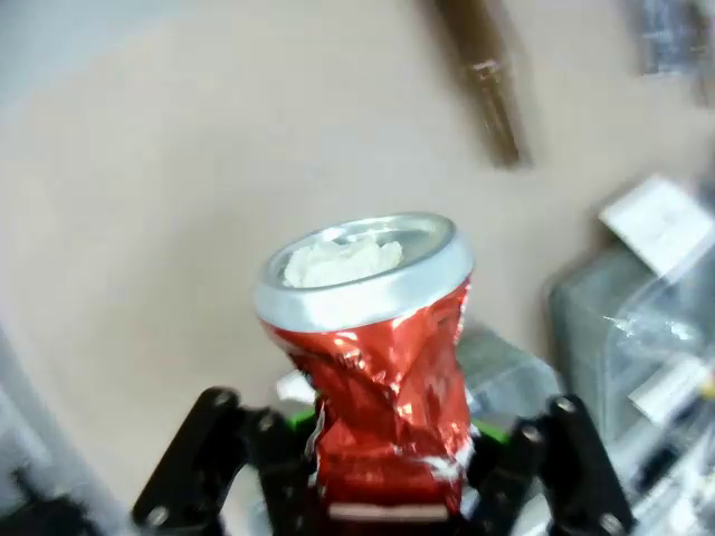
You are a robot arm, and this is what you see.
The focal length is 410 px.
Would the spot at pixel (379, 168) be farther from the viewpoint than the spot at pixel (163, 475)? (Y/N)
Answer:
Y.
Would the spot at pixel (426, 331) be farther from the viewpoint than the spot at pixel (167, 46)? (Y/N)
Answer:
N.
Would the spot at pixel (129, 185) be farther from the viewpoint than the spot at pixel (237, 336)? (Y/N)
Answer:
N.
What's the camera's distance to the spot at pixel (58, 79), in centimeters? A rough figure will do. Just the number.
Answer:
24
